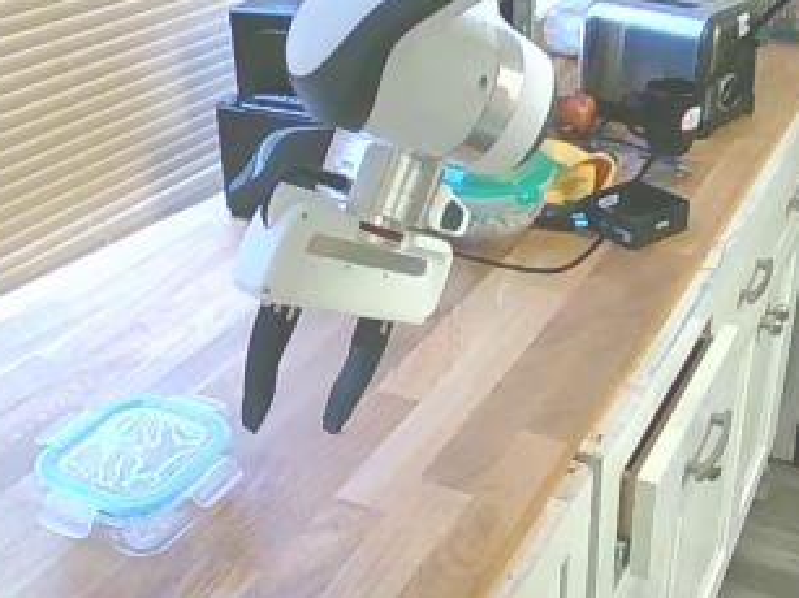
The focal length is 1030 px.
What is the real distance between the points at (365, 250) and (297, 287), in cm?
6.9
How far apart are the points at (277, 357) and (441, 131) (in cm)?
20.9
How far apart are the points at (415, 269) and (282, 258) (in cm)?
14.7
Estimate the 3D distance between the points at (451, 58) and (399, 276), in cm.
22.1
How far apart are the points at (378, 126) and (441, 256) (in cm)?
20.7
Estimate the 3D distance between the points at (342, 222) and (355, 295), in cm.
6.4
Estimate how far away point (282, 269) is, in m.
0.70
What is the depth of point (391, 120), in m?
0.63
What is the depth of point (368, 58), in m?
0.59
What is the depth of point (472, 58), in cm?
62.6
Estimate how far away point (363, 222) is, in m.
0.75
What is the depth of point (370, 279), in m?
0.77
